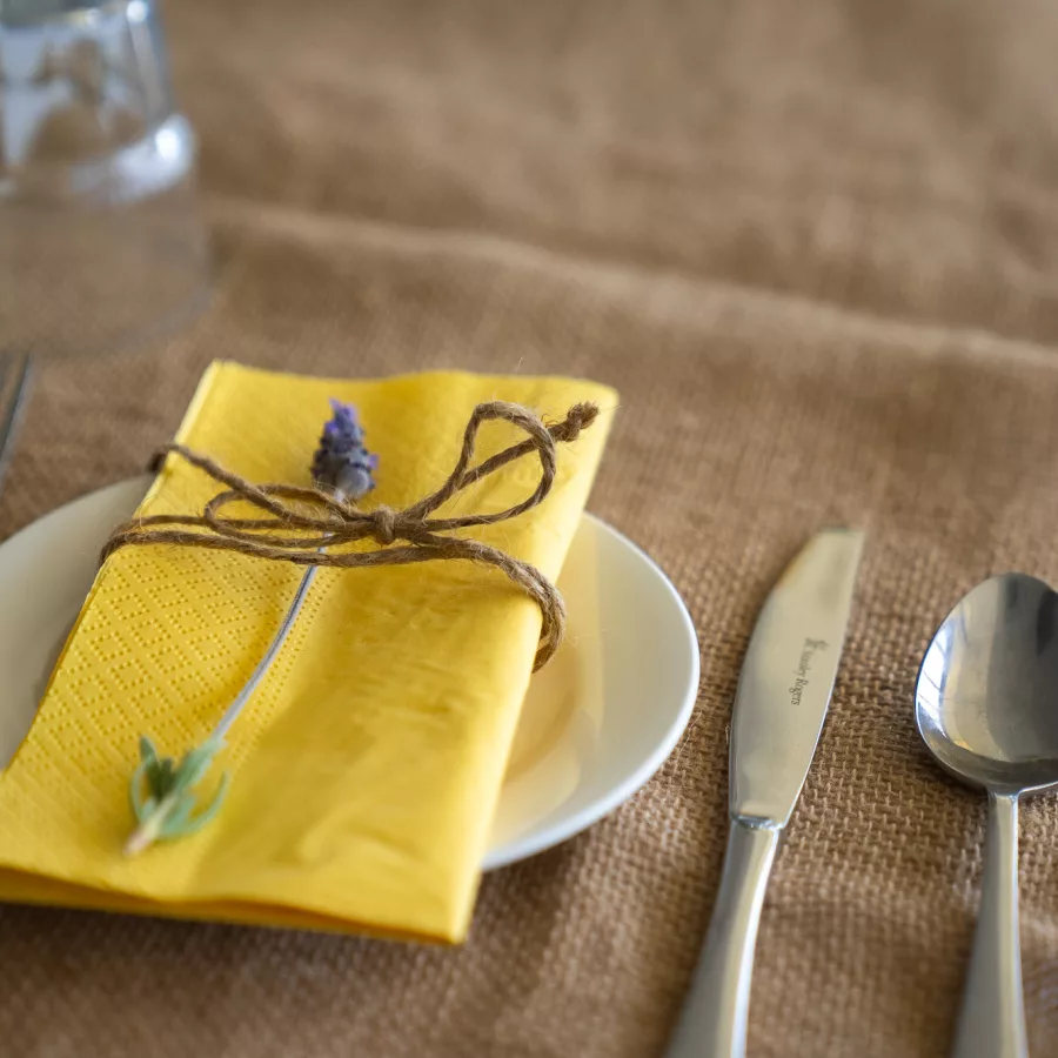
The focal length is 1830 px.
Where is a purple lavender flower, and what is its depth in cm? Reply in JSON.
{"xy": [345, 454], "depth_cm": 47.3}
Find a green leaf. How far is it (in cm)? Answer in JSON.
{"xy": [211, 809], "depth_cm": 38.3}
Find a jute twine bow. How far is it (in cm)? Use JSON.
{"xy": [380, 521], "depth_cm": 43.3}
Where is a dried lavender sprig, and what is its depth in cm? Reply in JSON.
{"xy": [195, 763], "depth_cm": 38.7}
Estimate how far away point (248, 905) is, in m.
0.370
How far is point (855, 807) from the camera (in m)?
0.432
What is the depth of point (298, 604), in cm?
43.6
